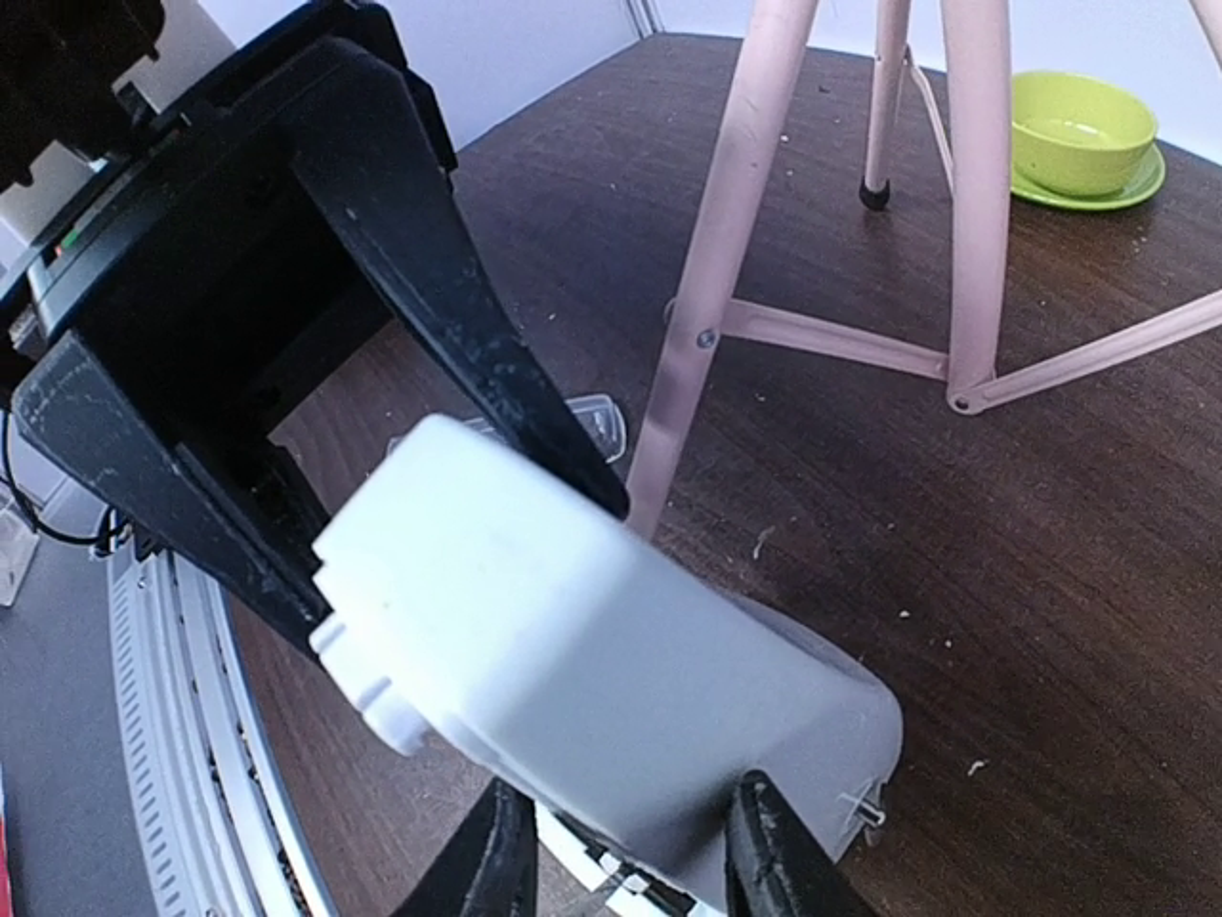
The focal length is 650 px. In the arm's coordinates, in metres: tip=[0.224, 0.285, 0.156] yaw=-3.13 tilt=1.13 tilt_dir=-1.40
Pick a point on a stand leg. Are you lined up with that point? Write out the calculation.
Stand leg: pixel (770, 58)
Where the gripper would land if it went straight down: (631, 801)
Offset right in the image ≈ 0.052 m
Offset up in the image ≈ 0.119 m
Image right, in the arm's axes = (cos(yaw), sin(yaw)) = (cos(-3.13), sin(-3.13)) = (-1.000, -0.012)
Image up, in the arm's axes = (-sin(yaw), cos(yaw)) = (0.012, -1.000)
Move = offset right · image right + offset up · image up = 0.052 · (-1.000, -0.012) + 0.119 · (0.012, -1.000) = (-0.051, -0.120) m
Target = tip + move = (0.224, 0.285) + (-0.051, -0.120) = (0.173, 0.165) m
Distance to move = √((-0.051)² + (-0.120)²) = 0.130 m
Lined up (within 0.02 m)? 0.130 ≥ 0.02, so no
